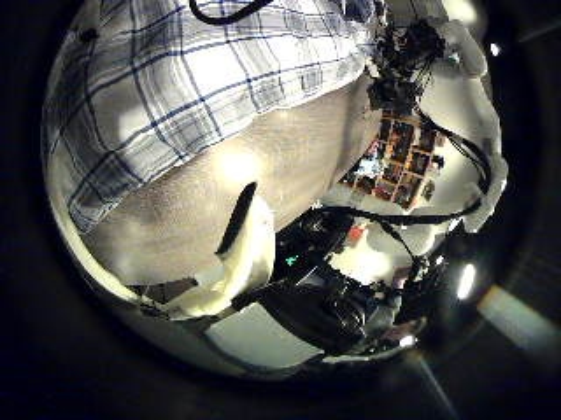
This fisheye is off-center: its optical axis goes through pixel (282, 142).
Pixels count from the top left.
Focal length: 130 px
the point at (225, 170) distance from lens: 5.0in
the point at (349, 249) depth value: 94.9in
sensor-to-point at (362, 104) distance: 14.4in
sensor-to-point at (195, 196) distance: 4.3in
